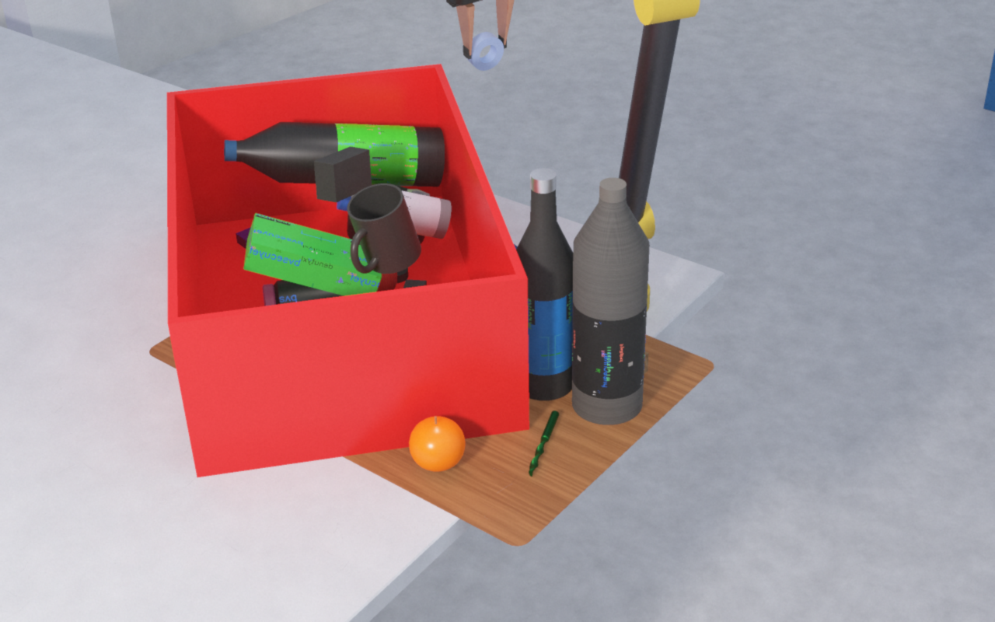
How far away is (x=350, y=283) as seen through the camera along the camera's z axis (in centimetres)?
178.1

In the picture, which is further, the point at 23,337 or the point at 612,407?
the point at 23,337

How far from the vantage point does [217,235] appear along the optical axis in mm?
2089

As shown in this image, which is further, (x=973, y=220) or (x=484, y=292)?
(x=973, y=220)

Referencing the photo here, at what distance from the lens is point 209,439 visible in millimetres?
1609

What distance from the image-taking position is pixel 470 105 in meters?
4.41

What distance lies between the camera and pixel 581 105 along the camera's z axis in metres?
4.39

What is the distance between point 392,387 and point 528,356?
0.16 m

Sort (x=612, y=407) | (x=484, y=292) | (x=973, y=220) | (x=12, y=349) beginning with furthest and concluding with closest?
(x=973, y=220) > (x=12, y=349) > (x=612, y=407) > (x=484, y=292)

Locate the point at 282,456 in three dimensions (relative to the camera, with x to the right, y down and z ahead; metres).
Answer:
(-0.254, 0.171, 1.643)

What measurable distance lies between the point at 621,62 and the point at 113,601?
347.1cm

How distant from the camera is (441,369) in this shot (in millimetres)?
1619

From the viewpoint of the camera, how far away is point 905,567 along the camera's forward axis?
268.4 centimetres

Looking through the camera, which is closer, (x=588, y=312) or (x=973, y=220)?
(x=588, y=312)

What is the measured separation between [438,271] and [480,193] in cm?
25.4

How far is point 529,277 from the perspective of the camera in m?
1.64

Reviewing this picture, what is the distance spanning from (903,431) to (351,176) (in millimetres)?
1654

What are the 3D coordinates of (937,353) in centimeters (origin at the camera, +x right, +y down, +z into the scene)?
(103.2, 9.9, 325.7)

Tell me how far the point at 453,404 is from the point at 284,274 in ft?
0.96

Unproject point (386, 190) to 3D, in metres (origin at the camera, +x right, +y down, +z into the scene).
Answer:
(-0.141, -0.153, 1.770)

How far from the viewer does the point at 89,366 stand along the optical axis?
1825 millimetres

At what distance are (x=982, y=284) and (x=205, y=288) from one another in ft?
7.32

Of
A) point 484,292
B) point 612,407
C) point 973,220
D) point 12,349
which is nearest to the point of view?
point 484,292
